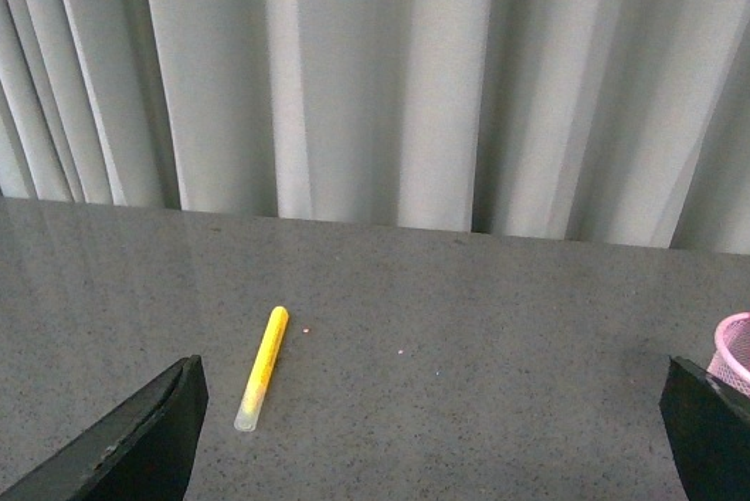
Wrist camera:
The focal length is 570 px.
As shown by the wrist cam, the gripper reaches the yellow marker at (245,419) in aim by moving down.
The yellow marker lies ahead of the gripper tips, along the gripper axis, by 22cm.
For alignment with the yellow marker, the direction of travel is left.
